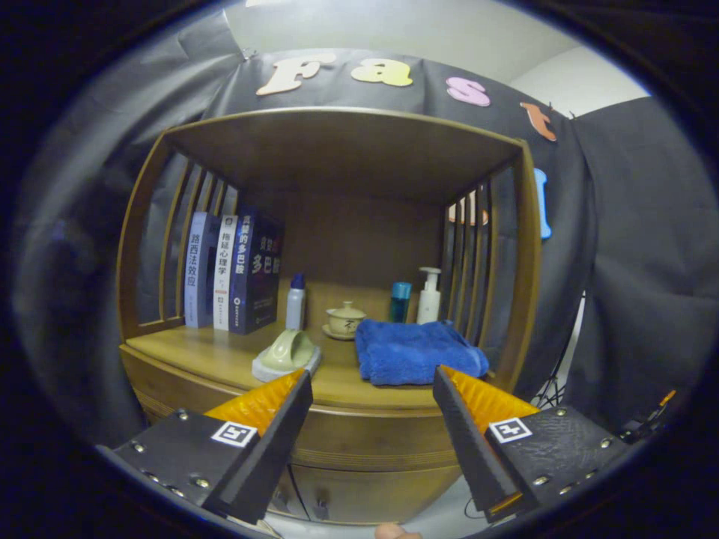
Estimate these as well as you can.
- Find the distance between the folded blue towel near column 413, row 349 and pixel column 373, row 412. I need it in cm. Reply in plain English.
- Roughly 10.6 centimetres.
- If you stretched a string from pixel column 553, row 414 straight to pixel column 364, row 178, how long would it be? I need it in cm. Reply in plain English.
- I get 50.9 centimetres.
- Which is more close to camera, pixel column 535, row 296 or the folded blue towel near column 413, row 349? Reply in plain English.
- pixel column 535, row 296
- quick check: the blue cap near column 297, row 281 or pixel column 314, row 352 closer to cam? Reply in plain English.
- The nearer one is pixel column 314, row 352.
